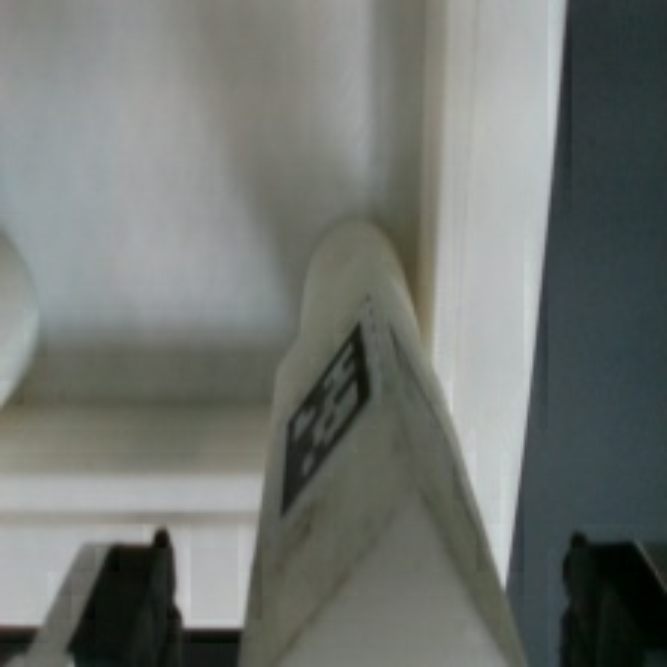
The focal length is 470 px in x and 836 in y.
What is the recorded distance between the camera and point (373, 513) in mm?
62

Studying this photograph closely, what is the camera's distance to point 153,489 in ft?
0.440

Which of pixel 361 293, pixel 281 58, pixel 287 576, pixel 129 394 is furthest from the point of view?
pixel 129 394

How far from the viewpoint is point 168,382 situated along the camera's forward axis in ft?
0.506

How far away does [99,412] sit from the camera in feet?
0.502

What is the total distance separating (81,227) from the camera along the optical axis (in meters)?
0.143

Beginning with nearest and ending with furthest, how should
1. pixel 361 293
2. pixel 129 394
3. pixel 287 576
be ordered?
1. pixel 287 576
2. pixel 361 293
3. pixel 129 394

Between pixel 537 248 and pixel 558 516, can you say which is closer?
pixel 537 248

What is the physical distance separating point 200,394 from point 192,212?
0.034m

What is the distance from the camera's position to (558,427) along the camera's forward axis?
164 millimetres

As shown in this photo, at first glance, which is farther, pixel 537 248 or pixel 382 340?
pixel 537 248

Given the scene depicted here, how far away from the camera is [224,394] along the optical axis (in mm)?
156

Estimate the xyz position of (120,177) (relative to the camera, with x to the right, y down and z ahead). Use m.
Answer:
(-0.065, -0.025, 0.140)

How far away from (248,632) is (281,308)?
8.5 centimetres

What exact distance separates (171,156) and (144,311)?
0.030 metres

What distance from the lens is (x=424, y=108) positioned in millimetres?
136

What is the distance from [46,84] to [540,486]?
0.175 m

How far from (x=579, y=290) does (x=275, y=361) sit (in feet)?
0.327

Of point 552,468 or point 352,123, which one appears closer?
point 352,123

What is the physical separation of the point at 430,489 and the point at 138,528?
4.11 inches

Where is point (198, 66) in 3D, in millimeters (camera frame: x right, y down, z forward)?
(-40, -42, 134)

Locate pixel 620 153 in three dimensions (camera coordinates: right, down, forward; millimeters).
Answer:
(87, -30, 145)

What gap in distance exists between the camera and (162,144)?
0.454 feet
